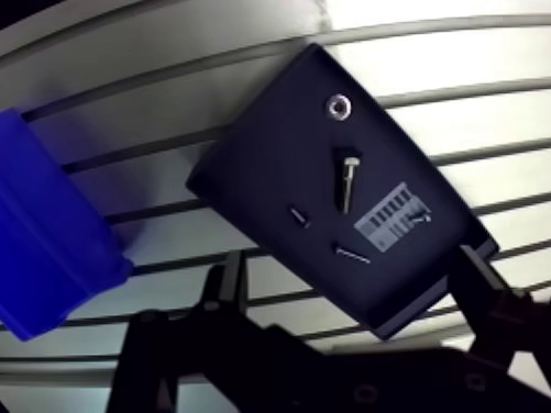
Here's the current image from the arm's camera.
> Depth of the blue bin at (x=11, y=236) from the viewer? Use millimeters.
Roughly 324 millimeters.
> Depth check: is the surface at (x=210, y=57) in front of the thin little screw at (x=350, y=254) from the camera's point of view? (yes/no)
Yes.
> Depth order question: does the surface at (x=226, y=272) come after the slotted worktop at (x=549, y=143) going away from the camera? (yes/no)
No.
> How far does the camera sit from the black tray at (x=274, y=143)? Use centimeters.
Roughly 29 centimeters.
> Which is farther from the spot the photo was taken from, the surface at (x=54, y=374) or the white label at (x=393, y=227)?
The surface at (x=54, y=374).
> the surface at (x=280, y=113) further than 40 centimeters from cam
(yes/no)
No.
